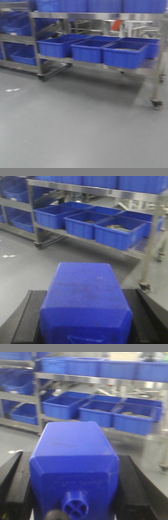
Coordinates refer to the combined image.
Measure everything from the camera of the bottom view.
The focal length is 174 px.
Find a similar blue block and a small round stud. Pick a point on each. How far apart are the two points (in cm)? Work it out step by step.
Similar blue block: pixel (75, 461), depth: about 8.4 cm
Small round stud: pixel (75, 510), depth: about 8.0 cm
Gap across the image: about 2.2 cm
Depth gap = 8.4 - 8.0 = 0.4 cm
Total distance = sqrt(gap across the image^2 + depth gap^2) = sqrt(2.2^2 + 0.4^2) = 2.2 cm
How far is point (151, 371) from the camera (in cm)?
139.9
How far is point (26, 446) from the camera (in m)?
2.279
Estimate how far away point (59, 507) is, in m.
0.086
